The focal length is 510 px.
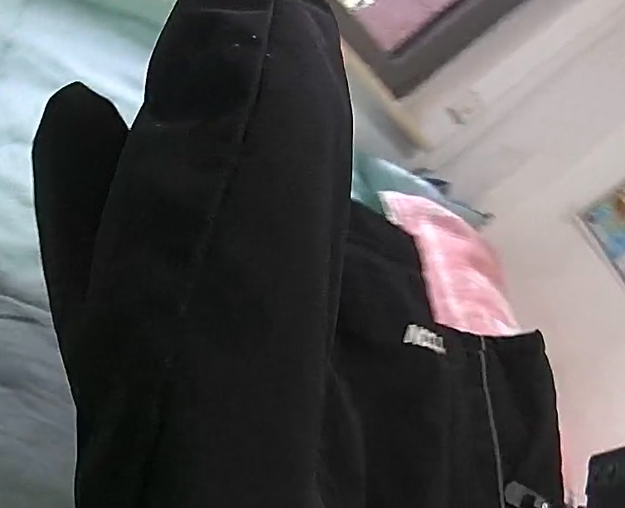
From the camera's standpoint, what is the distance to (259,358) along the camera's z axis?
9.1 cm

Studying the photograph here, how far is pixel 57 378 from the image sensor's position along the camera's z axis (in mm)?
262

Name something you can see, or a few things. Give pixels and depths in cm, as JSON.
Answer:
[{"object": "black garment", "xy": [225, 315], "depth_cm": 9.2}, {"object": "pink pillow", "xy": [455, 266], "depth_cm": 101.4}]

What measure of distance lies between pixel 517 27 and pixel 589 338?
2.573 ft

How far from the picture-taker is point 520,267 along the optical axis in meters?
1.228

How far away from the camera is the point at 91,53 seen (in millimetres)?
558

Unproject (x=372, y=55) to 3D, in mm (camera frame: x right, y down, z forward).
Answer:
(156, -477, 1168)

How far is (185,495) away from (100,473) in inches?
0.65

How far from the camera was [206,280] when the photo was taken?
0.310ft

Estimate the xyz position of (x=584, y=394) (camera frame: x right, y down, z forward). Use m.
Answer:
(0.668, 0.299, 1.081)

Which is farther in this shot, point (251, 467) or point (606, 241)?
point (606, 241)

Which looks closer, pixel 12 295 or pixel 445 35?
pixel 12 295

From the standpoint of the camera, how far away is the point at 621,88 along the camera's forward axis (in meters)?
1.129

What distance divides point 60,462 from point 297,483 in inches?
8.00

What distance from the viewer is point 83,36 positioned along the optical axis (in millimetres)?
568

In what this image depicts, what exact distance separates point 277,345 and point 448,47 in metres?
1.300

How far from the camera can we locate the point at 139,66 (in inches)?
25.16
